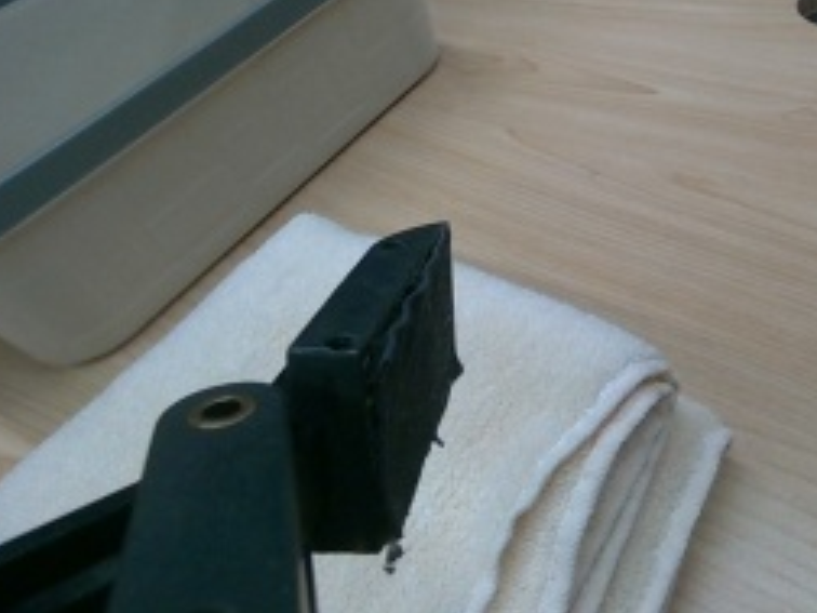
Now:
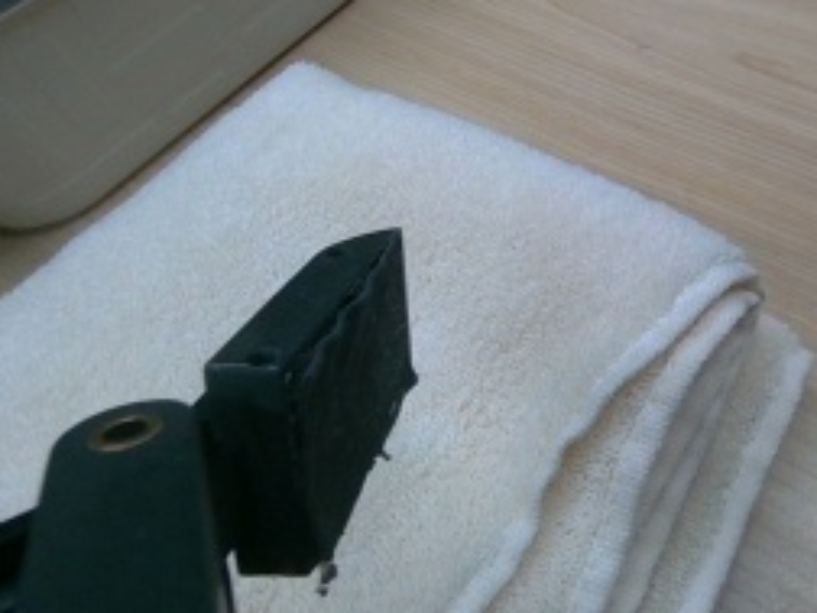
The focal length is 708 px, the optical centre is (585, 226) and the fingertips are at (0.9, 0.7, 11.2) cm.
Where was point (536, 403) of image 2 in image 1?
[495, 485]
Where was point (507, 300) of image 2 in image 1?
[471, 402]
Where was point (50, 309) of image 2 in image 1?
[105, 432]
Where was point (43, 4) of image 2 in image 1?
[96, 180]
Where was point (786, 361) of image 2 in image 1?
[706, 438]
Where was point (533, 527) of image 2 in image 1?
[493, 585]
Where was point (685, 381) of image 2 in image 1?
[609, 458]
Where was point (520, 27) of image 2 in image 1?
[490, 162]
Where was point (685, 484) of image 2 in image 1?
[619, 545]
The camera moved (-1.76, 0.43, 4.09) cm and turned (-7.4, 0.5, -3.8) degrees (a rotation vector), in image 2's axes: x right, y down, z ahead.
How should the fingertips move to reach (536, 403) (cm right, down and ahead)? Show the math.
Match in image 1: (495, 485)
Lens distortion: small
With the camera's turn undone = (495, 485) rotated by (7.4, -0.5, 3.8) degrees = (479, 379)
Shift in x = 479 - 536 = -57 px
Pixels from centre = 479 - 585 = -106 px
Depth = (focal length * move right - pixels from centre * move ahead) / shift = (708 * (-1.76) - (-106) * 4.09) / (-57) = (-1246.08 - (-433.54)) / (-57) = -812.54 / (-57) = 14.3 cm
Right of the camera = (x - centre x) * depth / focal length = (536 - 585) * 14.3 / 708 = -1.0 cm
Down from the camera = (y - centre y) * depth / focal length = (403 - 226) * 14.3 / 708 = 3.6 cm
Offset = (right, down, depth) - fingertips = (-1.0, 3.6, 14.3) - (0.9, 0.7, 11.2) = (-1.9, 2.9, 3.1) cm
Between the fingers? no
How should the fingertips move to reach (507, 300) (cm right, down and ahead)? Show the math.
Match in image 1: (471, 402)
Lens distortion: small
With the camera's turn undone = (471, 402) rotated by (7.4, -0.5, 3.8) degrees = (459, 300)
Shift in x = 459 - 507 = -48 px
Pixels from centre = 459 - 585 = -126 px
Depth = (focal length * move right - pixels from centre * move ahead) / shift = (708 * (-1.76) - (-126) * 4.09) / (-48) = (-1246.08 - (-515.34)) / (-48) = -730.74 / (-48) = 15.2 cm
Right of the camera = (x - centre x) * depth / focal length = (507 - 585) * 15.2 / 708 = -1.7 cm
Down from the camera = (y - centre y) * depth / focal length = (300 - 226) * 15.2 / 708 = 1.6 cm
Offset = (right, down, depth) - fingertips = (-1.7, 1.6, 15.2) - (0.9, 0.7, 11.2) = (-2.6, 0.9, 4.0) cm
Between the fingers? no
